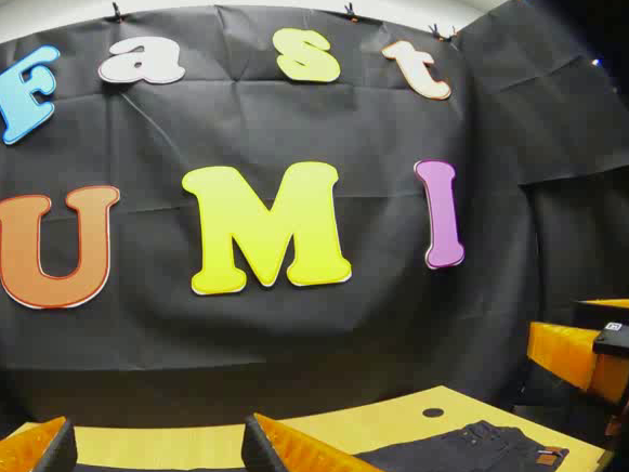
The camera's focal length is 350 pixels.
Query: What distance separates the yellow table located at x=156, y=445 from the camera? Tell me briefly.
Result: 50.1 cm or so.
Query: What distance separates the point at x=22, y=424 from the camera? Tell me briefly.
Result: 47.9 cm or so.
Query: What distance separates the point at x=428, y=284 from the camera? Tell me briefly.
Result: 82.7 cm or so.
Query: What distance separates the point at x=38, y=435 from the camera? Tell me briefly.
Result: 7.8 cm or so.
